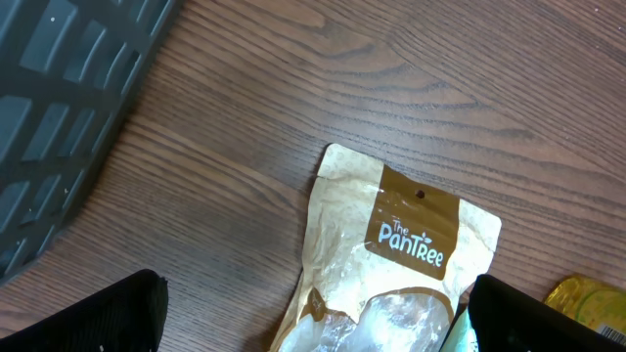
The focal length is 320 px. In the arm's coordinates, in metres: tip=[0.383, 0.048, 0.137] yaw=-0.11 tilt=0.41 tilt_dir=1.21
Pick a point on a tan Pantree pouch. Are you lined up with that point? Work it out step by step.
Tan Pantree pouch: at (401, 241)
Where the gripper would land: (291, 210)
Gap right in the picture: about 0.073 m
Gap up in the picture: about -0.016 m
Picture right, in the arm's axes = (cos(yaw), sin(yaw)) = (cos(-0.11), sin(-0.11)) = (0.994, -0.110)
Picture up, in the arm's axes = (-sin(yaw), cos(yaw)) = (0.110, 0.994)
Move = gap right * picture right + gap up * picture up = 0.073 * (0.994, -0.110) + (-0.016) * (0.110, 0.994) = (0.071, -0.024) m
Target = tip + move = (0.383, 0.048) + (0.071, -0.024) = (0.454, 0.024) m
Distance to move = sqrt(0.071^2 + (-0.024)^2) = 0.075 m
Lined up (within 0.02 m)? 0.075 >= 0.02, so no
